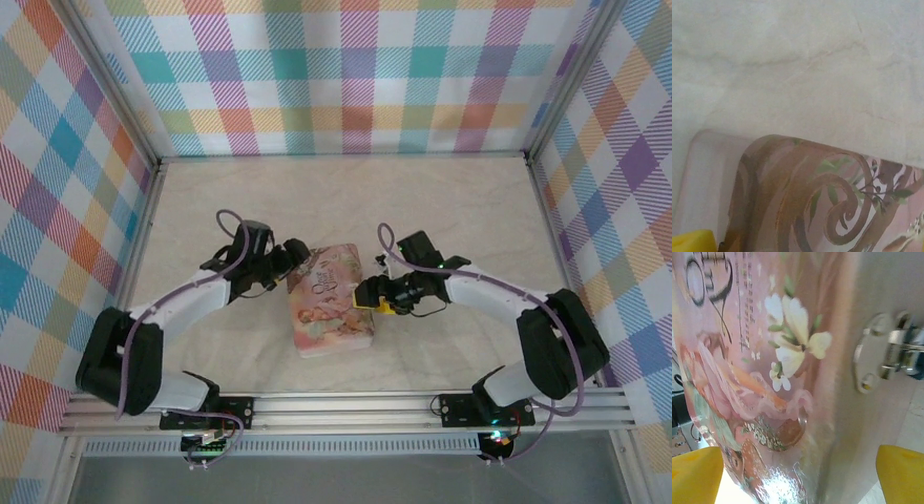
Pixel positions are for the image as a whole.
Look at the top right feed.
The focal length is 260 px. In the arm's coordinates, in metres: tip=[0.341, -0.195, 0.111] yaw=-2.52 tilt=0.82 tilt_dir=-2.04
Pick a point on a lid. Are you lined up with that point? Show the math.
Lid: at (834, 210)
Where the gripper would land, going straight down: (809, 237)
Offset right in the picture ≈ 0.014 m
Offset up in the picture ≈ 0.007 m
Picture right, in the arm's axes = (cos(yaw), sin(yaw)) = (cos(-2.52), sin(-2.52)) = (-0.813, -0.582)
Picture up, in the arm's axes = (-sin(yaw), cos(yaw)) = (0.582, -0.813)
Move = offset right × picture right + offset up × picture up = 0.014 × (-0.813, -0.582) + 0.007 × (0.582, -0.813) = (-0.007, -0.014) m
Goal = tip + move = (0.341, -0.195) + (-0.007, -0.014) = (0.334, -0.209) m
Distance to move = √((-0.007)² + (-0.014)²) = 0.016 m
Lined up (within 0.02 m)? 0.016 < 0.02, so yes
